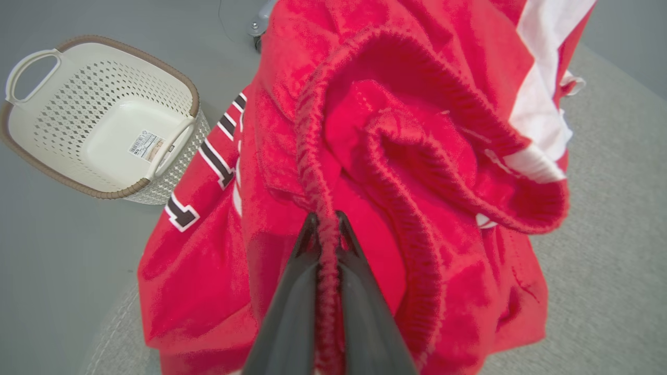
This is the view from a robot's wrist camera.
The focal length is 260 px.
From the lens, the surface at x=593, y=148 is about 8 inches away.
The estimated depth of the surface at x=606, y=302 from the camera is 6 inches.
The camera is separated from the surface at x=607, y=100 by 9 inches.
